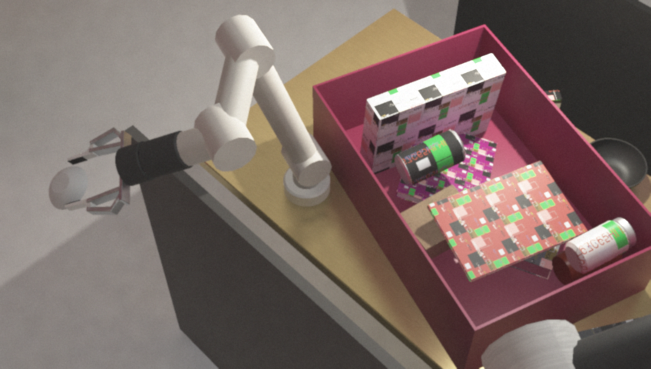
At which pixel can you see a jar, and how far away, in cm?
(600, 245), 152.8 cm

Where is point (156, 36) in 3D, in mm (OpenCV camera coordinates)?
(-574, -504, 2990)

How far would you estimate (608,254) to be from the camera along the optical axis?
1.532 m

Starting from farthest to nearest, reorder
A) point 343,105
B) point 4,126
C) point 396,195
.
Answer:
1. point 4,126
2. point 343,105
3. point 396,195

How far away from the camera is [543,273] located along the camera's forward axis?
1.647 m

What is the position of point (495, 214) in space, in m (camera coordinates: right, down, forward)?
(0.307, 0.055, 1.586)

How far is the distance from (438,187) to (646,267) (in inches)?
15.81

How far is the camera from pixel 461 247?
155.1 centimetres

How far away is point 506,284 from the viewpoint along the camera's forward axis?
5.404 feet

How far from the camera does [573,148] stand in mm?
1684

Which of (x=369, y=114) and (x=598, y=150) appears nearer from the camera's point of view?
(x=369, y=114)

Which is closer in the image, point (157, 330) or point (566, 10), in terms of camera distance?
point (566, 10)

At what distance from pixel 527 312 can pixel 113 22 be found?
205.9 centimetres

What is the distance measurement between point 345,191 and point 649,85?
2.626 feet

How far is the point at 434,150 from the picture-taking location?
1635mm

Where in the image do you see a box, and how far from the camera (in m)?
(430,110), 1.700 m

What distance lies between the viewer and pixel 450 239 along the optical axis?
1.559m

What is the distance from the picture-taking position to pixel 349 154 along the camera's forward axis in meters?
1.667

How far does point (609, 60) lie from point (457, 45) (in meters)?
0.472
